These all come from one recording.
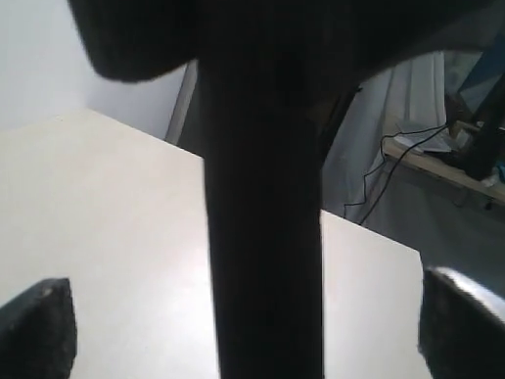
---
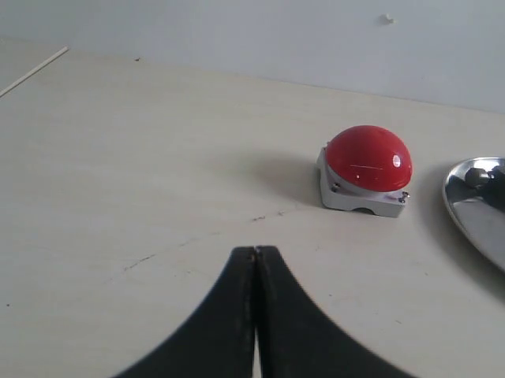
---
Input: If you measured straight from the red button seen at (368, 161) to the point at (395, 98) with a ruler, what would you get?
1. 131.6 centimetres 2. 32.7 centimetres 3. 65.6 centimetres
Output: 2
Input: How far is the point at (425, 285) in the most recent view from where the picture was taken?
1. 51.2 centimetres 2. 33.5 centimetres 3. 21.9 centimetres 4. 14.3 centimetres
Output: 2
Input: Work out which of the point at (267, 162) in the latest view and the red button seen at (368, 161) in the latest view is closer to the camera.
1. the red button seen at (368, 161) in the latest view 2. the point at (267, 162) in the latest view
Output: 1
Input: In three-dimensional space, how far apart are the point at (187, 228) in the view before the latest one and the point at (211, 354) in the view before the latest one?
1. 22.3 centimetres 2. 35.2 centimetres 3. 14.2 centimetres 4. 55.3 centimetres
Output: 1
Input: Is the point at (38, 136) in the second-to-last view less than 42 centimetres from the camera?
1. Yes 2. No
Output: 2
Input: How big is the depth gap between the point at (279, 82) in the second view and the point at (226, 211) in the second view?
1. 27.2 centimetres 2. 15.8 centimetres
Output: 1
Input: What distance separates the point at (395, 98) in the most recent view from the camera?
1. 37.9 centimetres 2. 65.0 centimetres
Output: 2
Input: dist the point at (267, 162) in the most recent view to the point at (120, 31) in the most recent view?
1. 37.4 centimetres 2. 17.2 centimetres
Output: 1
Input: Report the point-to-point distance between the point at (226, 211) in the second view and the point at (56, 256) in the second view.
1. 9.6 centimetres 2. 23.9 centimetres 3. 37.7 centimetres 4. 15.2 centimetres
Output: 4
